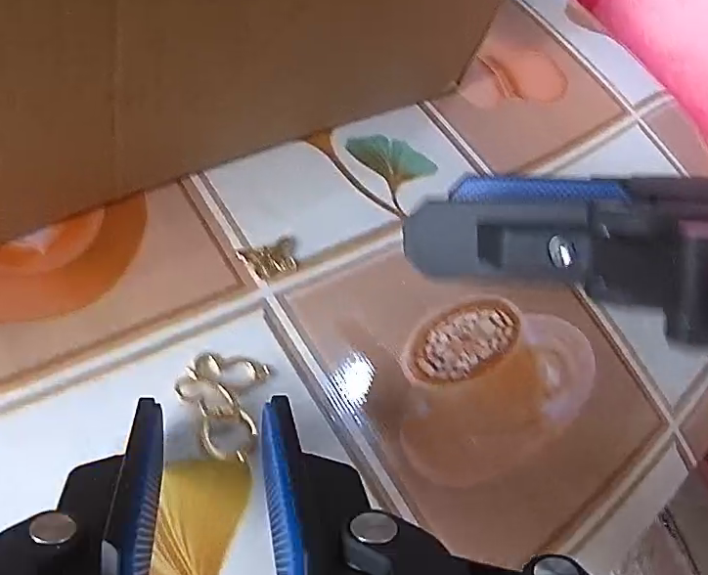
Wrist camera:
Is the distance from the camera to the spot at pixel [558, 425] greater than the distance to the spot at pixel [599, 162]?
No.
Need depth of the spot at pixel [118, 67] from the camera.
Approximately 0.113 m.
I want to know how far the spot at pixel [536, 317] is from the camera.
Approximately 0.177 m.
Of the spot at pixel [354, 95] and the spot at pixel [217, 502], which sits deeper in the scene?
The spot at pixel [354, 95].
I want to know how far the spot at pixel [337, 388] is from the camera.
Approximately 0.145 m.
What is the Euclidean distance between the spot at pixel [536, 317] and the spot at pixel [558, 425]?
Approximately 0.034 m.
